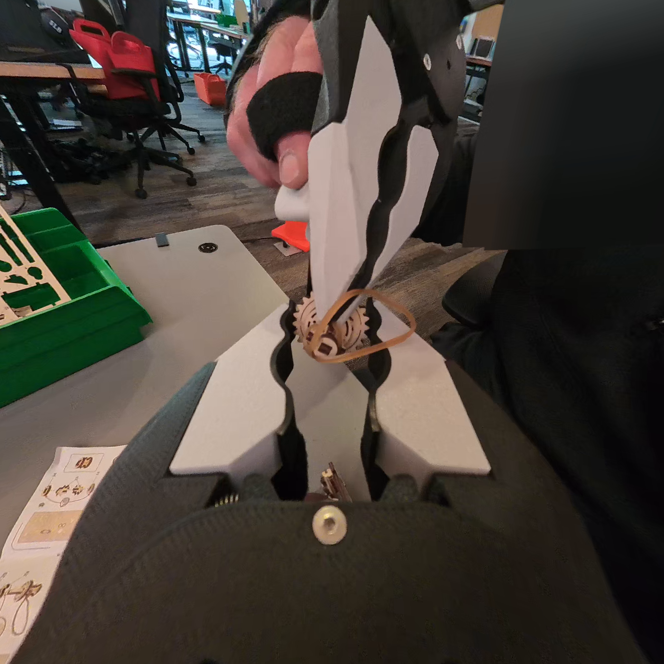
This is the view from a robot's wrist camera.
Q: Of the two, the spot at pixel (621, 362) and the spot at pixel (374, 257), which is closest to the camera? Use a full sentence.
A: Comparing the spot at pixel (621, 362) and the spot at pixel (374, 257), the smaller distance from the camera belongs to the spot at pixel (374, 257).
Q: How far from the camera would you say the wooden gear located at (344, 330) is? Use a full sentence.
A: The camera is separated from the wooden gear located at (344, 330) by 11.5 centimeters.
Q: How much distance separates the camera from the spot at pixel (203, 97)? Use a full sentence.
A: Judging by eye, the spot at pixel (203, 97) is 385.0 centimeters from the camera.
Q: Say which is nearer to the lens: the spot at pixel (211, 164) or the spot at pixel (638, 307). Use a full sentence.
A: The nearer to the camera, of the spot at pixel (211, 164) and the spot at pixel (638, 307), is the spot at pixel (638, 307).
